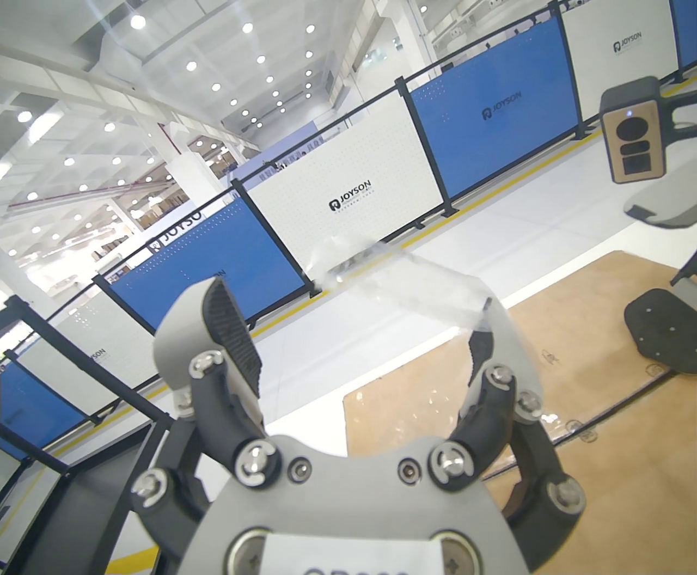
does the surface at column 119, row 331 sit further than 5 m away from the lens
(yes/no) no
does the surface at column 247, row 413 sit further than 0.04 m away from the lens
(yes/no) yes
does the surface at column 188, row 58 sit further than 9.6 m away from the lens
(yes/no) no
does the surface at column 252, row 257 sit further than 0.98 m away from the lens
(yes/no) yes
